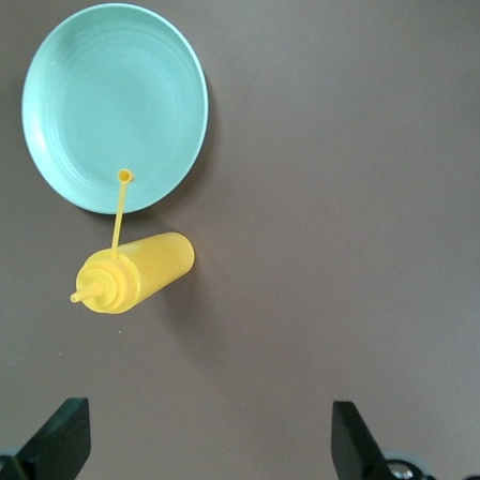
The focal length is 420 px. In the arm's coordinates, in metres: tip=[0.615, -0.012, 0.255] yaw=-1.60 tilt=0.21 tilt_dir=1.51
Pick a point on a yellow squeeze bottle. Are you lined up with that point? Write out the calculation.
Yellow squeeze bottle: pixel (121, 275)
Going straight down, the gripper lands at: (281, 291)
Gap right in the image ≈ -0.094 m
Gap up in the image ≈ 0.036 m
Image right, in the arm's axes = (cos(yaw), sin(yaw)) = (cos(-1.60), sin(-1.60)) = (-0.029, -1.000)
Image up, in the arm's axes = (-sin(yaw), cos(yaw)) = (1.000, -0.029)
Move = gap right × image right + gap up × image up = -0.094 × (-0.029, -1.000) + 0.036 × (1.000, -0.029) = (0.039, 0.093) m
New position = tip + move = (0.615, -0.012) + (0.039, 0.093) = (0.654, 0.081) m
Length of the move = √(0.039² + 0.093²) = 0.101 m
Lined up (within 0.02 m)? 0.101 ≥ 0.02, so no
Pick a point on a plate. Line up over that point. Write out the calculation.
Plate: pixel (116, 91)
Going straight down, the gripper lands at: (281, 291)
Gap right in the image ≈ -0.168 m
Gap up in the image ≈ 0.202 m
Image right, in the arm's axes = (cos(yaw), sin(yaw)) = (cos(-1.60), sin(-1.60)) = (-0.029, -1.000)
Image up, in the arm's axes = (-sin(yaw), cos(yaw)) = (1.000, -0.029)
Move = gap right × image right + gap up × image up = -0.168 × (-0.029, -1.000) + 0.202 × (1.000, -0.029) = (0.207, 0.162) m
New position = tip + move = (0.615, -0.012) + (0.207, 0.162) = (0.822, 0.150) m
Length of the move = √(0.207² + 0.162²) = 0.263 m
Lined up already (within 0.02 m)? 0.263 ≥ 0.02, so no
